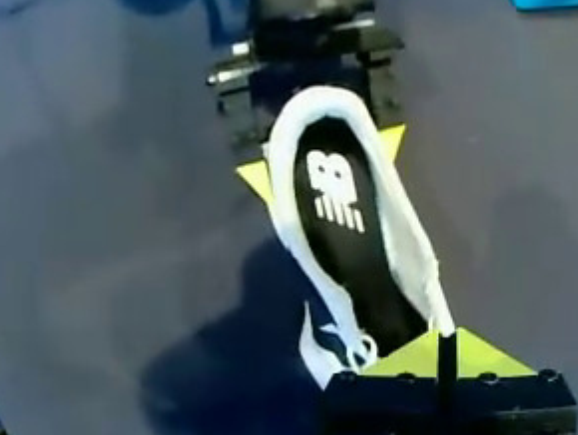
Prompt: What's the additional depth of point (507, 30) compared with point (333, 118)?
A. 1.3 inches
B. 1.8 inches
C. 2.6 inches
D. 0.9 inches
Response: B.

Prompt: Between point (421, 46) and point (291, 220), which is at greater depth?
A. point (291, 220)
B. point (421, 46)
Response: B.

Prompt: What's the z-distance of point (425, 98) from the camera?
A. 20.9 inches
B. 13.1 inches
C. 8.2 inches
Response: B.

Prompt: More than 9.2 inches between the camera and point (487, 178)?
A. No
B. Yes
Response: B.

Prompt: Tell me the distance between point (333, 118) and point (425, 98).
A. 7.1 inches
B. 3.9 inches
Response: B.

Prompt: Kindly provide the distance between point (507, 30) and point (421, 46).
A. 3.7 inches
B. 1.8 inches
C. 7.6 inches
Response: A.

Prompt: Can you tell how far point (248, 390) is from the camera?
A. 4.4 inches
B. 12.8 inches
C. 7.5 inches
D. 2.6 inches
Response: B.

